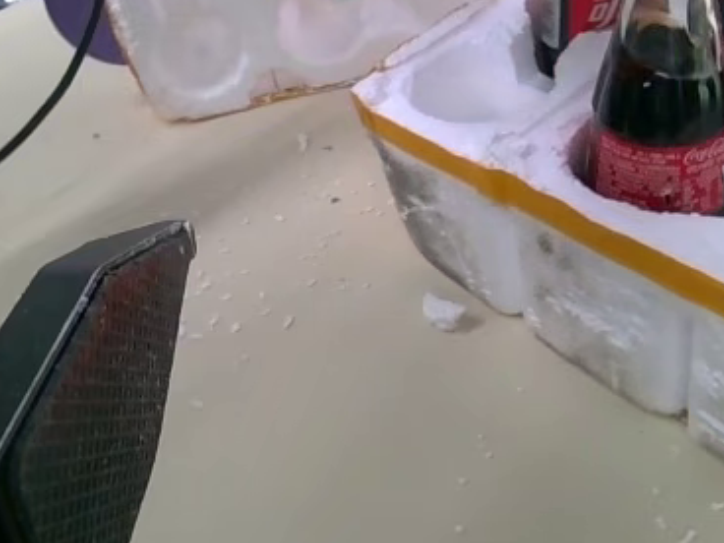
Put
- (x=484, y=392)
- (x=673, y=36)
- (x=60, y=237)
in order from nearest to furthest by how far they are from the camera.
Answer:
(x=673, y=36)
(x=484, y=392)
(x=60, y=237)

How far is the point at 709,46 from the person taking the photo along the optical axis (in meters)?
0.243

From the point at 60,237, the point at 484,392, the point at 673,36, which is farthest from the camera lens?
the point at 60,237

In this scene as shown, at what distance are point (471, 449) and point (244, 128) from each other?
30.5cm

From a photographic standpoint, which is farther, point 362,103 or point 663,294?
point 362,103

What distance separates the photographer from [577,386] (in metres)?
0.330

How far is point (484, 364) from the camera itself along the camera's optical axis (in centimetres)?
34.8

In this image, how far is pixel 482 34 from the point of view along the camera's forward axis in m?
0.378

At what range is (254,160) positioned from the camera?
509 millimetres

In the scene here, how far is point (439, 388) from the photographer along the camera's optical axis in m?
0.345

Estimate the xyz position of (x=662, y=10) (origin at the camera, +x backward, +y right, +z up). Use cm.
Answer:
(-23.6, 9.4, 8.1)

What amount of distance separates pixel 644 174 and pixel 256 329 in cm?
20.4

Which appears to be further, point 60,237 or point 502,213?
point 60,237

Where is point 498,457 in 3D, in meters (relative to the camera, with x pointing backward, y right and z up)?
(-0.317, 0.054, -0.074)

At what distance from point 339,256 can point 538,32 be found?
0.505 feet

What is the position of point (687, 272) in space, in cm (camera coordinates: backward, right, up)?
(-23.5, 9.8, 0.0)

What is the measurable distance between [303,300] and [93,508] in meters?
0.329

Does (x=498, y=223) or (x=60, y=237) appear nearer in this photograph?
(x=498, y=223)

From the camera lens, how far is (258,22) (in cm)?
50.1

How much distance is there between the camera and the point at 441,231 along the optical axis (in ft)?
1.172

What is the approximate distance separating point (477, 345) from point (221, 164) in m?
0.238

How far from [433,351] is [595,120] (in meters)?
0.133

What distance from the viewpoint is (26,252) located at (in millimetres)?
476
